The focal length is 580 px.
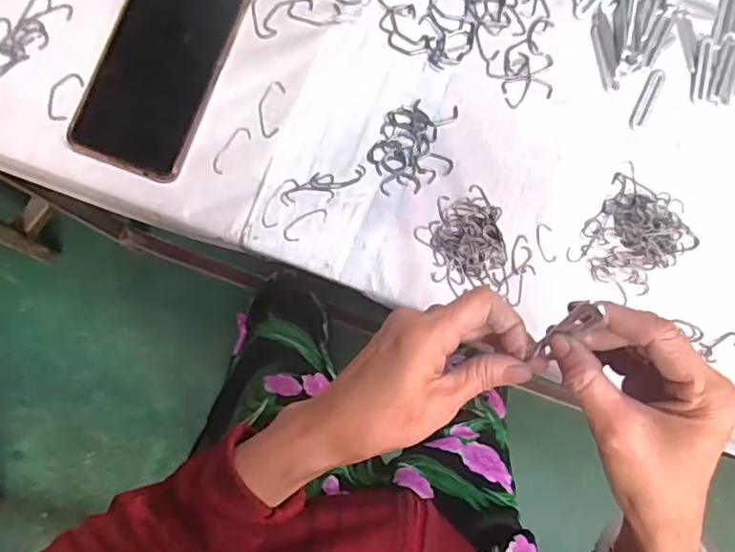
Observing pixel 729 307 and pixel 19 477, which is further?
pixel 19 477

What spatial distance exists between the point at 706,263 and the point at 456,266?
218 millimetres

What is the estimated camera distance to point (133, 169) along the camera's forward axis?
453 mm

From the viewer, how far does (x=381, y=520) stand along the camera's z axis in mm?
410

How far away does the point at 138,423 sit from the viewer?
50.54 inches

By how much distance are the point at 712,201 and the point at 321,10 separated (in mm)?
361

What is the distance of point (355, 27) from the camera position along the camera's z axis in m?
0.489

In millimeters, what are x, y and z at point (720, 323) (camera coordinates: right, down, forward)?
(305, 41, 471)

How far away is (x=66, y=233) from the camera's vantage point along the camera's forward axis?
123.2 centimetres

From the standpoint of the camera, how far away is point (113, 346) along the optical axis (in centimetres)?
124.8

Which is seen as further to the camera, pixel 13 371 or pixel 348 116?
pixel 13 371

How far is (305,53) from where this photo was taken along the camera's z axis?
482 millimetres

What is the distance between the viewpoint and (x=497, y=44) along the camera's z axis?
492 millimetres

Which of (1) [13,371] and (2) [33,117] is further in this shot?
(1) [13,371]

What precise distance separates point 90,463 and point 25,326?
302mm

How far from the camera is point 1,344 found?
1211 mm

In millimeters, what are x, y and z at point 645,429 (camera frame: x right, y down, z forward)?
(129, 71, 253)

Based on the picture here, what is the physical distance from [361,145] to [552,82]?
16.8 centimetres

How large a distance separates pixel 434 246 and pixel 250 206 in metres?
0.145

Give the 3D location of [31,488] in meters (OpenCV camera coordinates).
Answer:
(-0.676, 0.438, 1.237)

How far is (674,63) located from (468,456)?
17.57 inches
